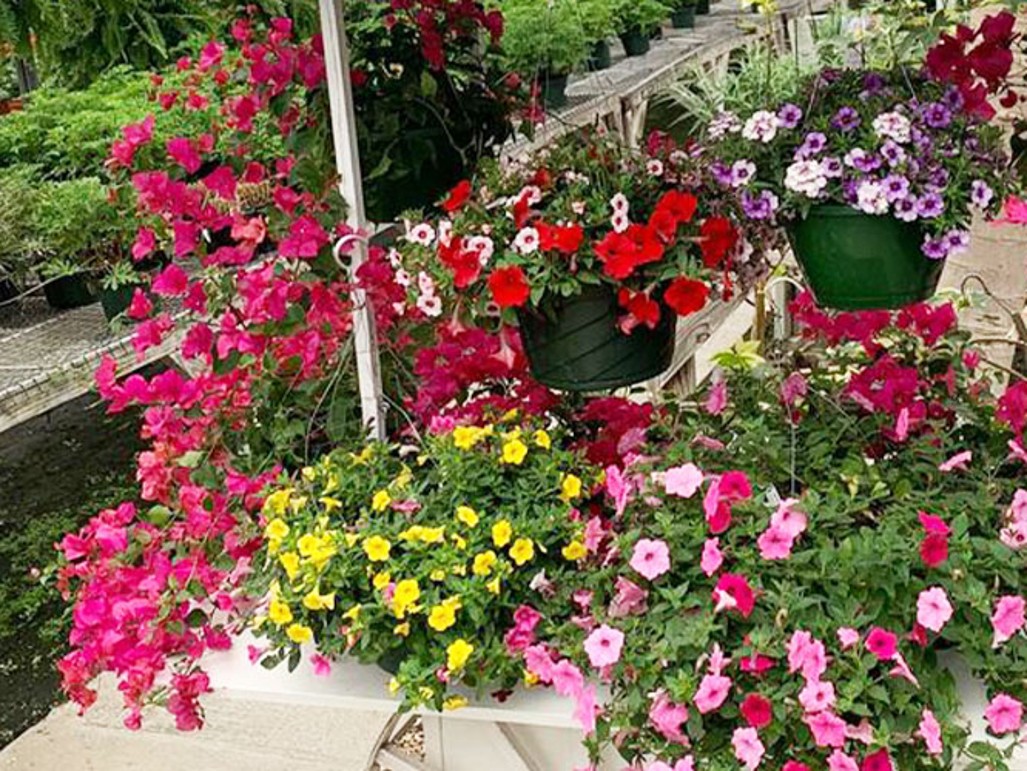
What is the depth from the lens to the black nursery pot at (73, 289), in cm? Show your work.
Edge pixels: (44, 295), (93, 282)
Physical span across the line of sight ≈ 12.6 cm
Span in pixels = √((93 - 44)² + (295 - 282)²) = 51 px
Focal length ≈ 1500 px
Depth = focal length × physical span / span in pixels = 1500 × 12.6 / 51 = 370.6 cm
